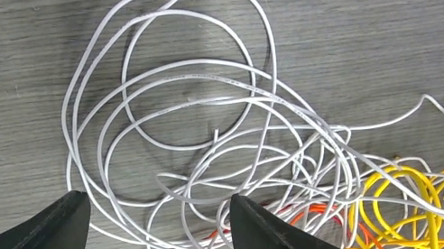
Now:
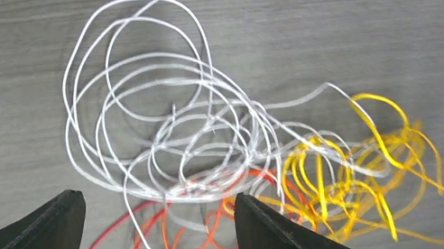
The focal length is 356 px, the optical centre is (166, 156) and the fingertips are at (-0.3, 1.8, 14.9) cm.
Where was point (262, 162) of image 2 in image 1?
[327, 199]
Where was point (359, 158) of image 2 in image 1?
[443, 186]
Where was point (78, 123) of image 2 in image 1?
[81, 156]
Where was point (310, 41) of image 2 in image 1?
[409, 38]
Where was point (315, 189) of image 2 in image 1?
[386, 226]
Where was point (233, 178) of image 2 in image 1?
[287, 218]
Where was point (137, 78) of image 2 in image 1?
[166, 95]
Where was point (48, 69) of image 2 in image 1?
[38, 84]
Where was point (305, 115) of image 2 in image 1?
[386, 135]
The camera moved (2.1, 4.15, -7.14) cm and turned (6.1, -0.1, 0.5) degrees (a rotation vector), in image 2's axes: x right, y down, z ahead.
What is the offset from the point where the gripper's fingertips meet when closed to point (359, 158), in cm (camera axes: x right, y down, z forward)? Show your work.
Same point in image 1: (443, 186)
Lens distortion: small
With the camera's turn undone = (443, 186) rotated by (-6.1, 0.1, -0.5) degrees = (448, 222)
Parallax in x = 448 - 359 = 89 px
Pixels from centre = 448 - 166 = 282 px
Depth = (focal length · move right - pixels from centre · move ahead) / parallax = (356 · 2.1 - 282 · (-7.14)) / 89 = (747.6 - (-2013.48)) / 89 = 2761.08 / 89 = 31.0 cm
Right of the camera ≈ 17.0 cm
Down from the camera ≈ 0.2 cm
Offset = (right, down, depth) - fingertips = (17.0, 0.2, 31.0) - (-0.3, 1.8, 14.9) = (17.3, -1.6, 16.1) cm
Is that point where the fingertips would close? no
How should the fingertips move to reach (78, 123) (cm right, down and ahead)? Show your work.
Same point in image 1: (81, 156)
Lens distortion: small
With the camera's turn undone = (81, 156) rotated by (-6.1, 0.1, -0.5) degrees = (81, 195)
Parallax in y = 195 - 123 = 72 px
Pixels from centre = 195 - 156 = 39 px
Depth = (focal length · move down - pixels from centre · move ahead) / parallax = (356 · 4.15 - 39 · (-7.14)) / 72 = (1477.4 - (-278.46)) / 72 = 1755.86 / 72 = 24.4 cm
Right of the camera = (x - centre x) · depth / focal length = (78 - 166) · 24.4 / 356 = -6.0 cm
Down from the camera = (y - centre y) · depth / focal length = (123 - 156) · 24.4 / 356 = -2.3 cm
Offset = (right, down, depth) - fingertips = (-6.0, -2.3, 24.4) - (-0.3, 1.8, 14.9) = (-5.7, -4.1, 9.5) cm
Is that point where the fingertips would close? no
